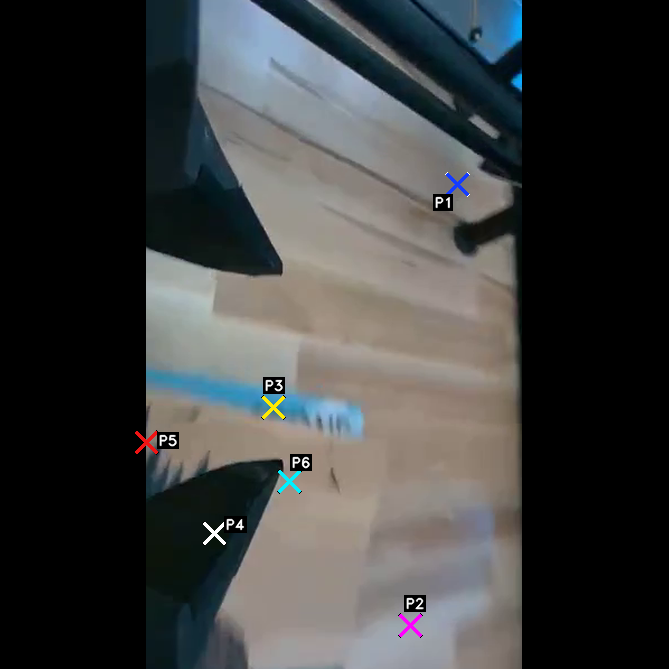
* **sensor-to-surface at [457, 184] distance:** 33 cm.
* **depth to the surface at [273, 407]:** 20 cm.
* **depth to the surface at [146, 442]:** 16 cm.
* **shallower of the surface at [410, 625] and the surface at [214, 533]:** The surface at [214, 533].
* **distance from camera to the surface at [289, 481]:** 20 cm.
